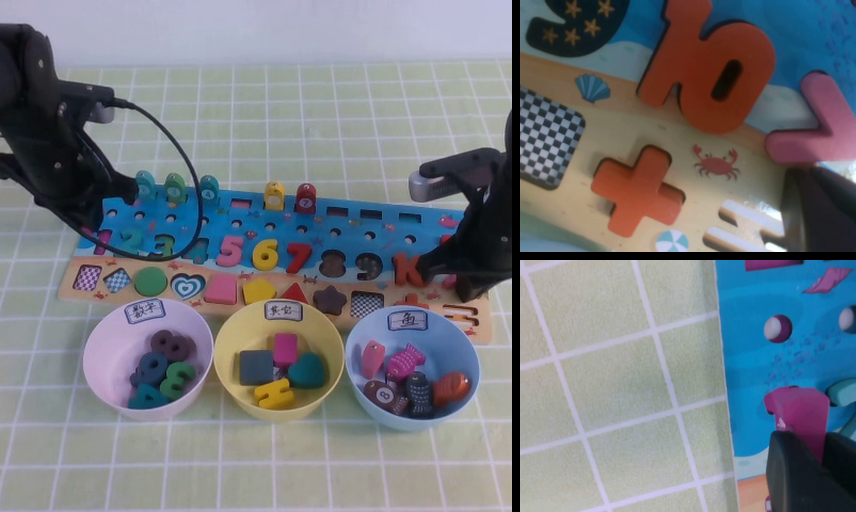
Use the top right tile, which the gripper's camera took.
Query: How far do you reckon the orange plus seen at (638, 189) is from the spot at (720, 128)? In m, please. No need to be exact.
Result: ~0.04 m
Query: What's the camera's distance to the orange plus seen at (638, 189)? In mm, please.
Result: ~126 mm
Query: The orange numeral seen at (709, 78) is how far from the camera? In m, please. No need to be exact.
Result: ~0.11 m
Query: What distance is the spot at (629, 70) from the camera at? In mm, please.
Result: ~117 mm
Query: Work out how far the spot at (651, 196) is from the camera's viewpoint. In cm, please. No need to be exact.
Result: ~13 cm
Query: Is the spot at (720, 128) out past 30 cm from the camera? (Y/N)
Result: N
